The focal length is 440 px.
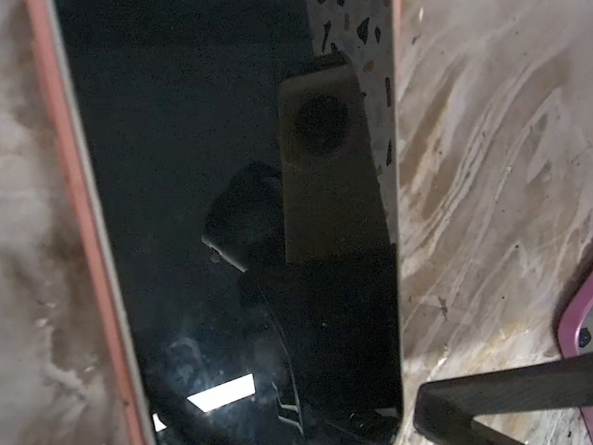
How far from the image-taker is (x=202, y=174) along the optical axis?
91 mm

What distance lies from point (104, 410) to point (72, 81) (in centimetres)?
6.4

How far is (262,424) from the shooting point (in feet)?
0.333

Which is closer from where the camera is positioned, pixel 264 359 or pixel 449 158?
pixel 264 359

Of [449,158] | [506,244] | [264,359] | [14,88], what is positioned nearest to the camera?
[14,88]

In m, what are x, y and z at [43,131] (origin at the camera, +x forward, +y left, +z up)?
(0.081, 0.047, 0.015)

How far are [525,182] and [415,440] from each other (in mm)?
96

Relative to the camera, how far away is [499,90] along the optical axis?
0.155 meters

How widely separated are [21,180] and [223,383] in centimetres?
5.6

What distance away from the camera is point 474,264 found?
0.537 ft

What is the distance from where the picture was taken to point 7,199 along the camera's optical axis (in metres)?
0.079

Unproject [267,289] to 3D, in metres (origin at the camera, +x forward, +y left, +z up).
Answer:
(0.101, 0.007, -0.015)

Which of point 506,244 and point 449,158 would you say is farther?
point 506,244

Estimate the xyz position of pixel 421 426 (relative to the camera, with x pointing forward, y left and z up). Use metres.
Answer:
(0.128, -0.036, -0.057)

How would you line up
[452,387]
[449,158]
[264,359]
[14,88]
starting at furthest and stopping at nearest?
[449,158] → [452,387] → [264,359] → [14,88]

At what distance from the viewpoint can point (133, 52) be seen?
83mm

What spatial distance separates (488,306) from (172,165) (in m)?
0.135

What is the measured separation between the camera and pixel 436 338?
15.9 cm

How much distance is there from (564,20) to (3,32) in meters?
0.166

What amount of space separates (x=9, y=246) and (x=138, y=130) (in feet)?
0.104

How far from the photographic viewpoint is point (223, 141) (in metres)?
0.093

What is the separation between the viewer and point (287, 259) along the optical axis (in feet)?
0.339

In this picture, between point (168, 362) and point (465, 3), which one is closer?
point (168, 362)
